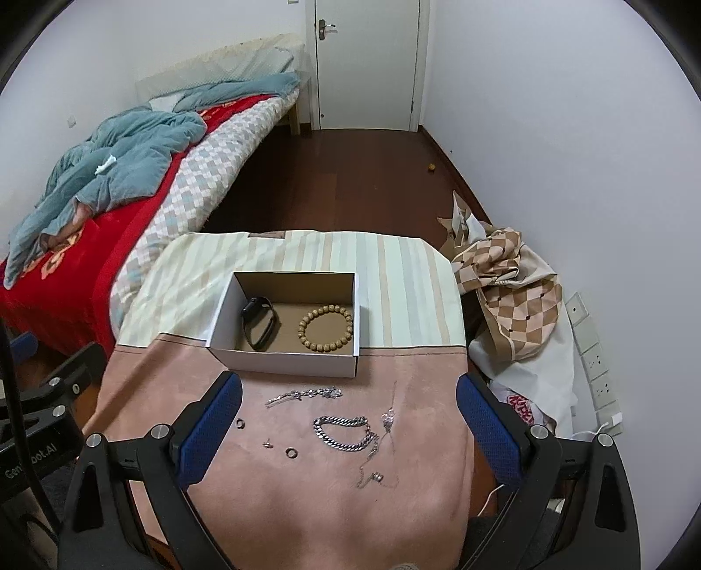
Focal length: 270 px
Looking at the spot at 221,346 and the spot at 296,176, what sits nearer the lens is the spot at 221,346.
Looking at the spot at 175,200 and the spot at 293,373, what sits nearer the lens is the spot at 293,373.
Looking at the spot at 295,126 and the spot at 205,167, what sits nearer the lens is the spot at 205,167.
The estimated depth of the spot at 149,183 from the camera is 21.2 inches.
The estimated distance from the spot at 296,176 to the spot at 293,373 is 56.5 inches.
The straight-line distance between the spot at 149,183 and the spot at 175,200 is 4.4 inches.
